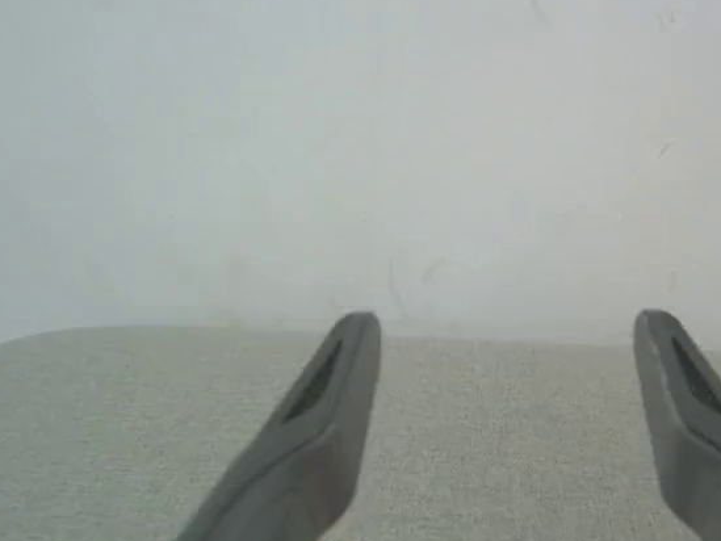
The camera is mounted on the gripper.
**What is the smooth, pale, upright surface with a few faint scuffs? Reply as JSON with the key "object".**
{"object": "wall"}

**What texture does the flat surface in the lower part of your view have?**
Fine, speckled, fabric-like texture

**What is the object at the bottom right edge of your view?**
It is one of my gripper's fingers.

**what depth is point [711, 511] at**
approx. 0.069 m

